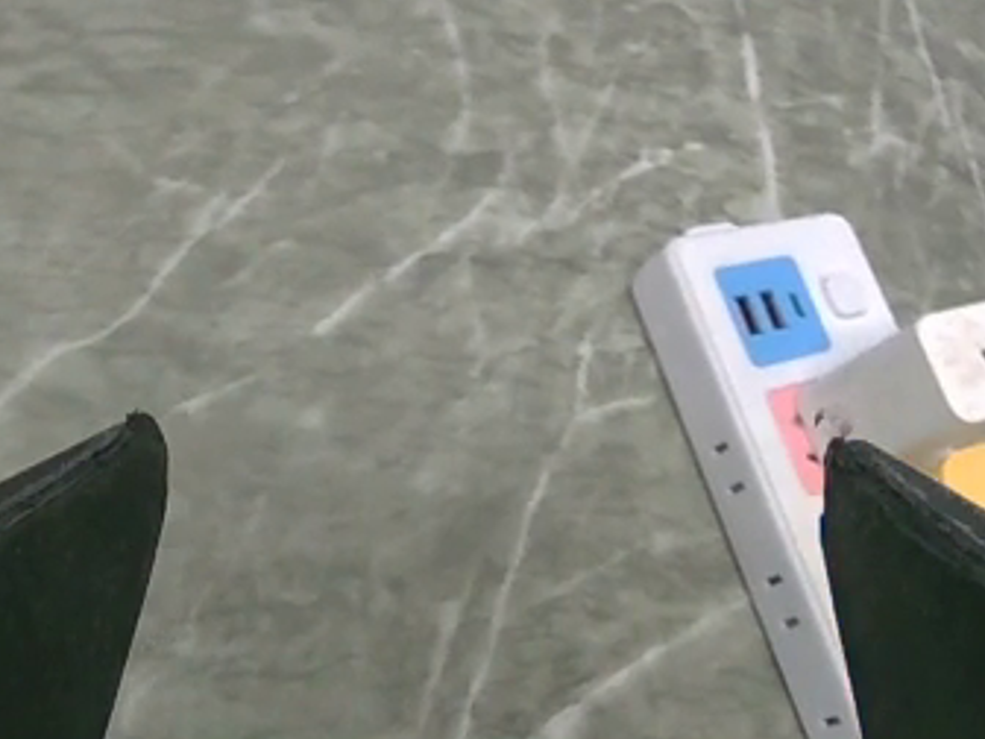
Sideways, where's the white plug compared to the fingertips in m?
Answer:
right by 0.125
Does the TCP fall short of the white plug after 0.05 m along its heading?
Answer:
yes
